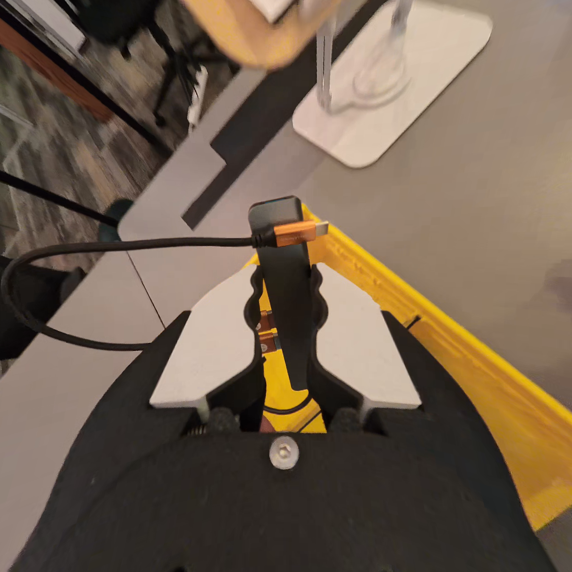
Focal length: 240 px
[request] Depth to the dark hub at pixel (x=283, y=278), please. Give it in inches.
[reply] Depth: 5.3 in.
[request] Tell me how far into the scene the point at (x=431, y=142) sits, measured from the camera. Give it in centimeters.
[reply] About 29.7 cm.
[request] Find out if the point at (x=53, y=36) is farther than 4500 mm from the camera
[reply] no
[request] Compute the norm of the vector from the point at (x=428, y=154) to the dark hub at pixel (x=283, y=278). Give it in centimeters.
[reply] roughly 28.8 cm
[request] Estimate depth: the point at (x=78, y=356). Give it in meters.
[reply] I'd estimate 0.500 m.
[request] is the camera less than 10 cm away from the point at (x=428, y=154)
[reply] no
